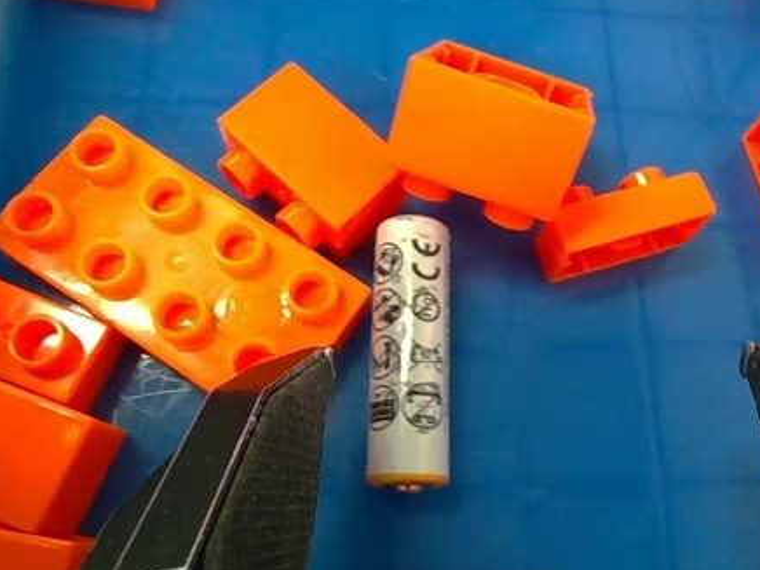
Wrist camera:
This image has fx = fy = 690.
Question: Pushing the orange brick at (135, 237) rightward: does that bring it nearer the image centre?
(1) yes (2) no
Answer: (1)

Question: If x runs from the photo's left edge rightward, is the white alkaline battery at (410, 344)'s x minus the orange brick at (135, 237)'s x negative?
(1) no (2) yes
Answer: (1)

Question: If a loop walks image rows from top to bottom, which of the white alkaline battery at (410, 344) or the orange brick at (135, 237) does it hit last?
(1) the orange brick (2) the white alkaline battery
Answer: (2)

